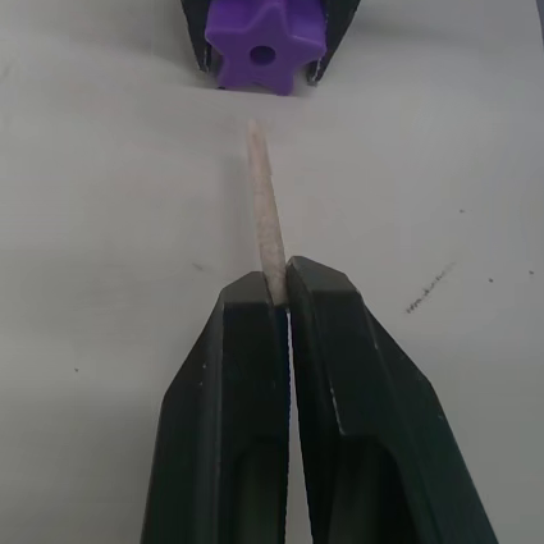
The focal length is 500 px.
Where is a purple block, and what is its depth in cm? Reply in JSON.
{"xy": [265, 16], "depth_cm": 12.4}
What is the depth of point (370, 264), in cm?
12.4
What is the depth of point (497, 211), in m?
0.134
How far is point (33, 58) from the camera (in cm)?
14.8
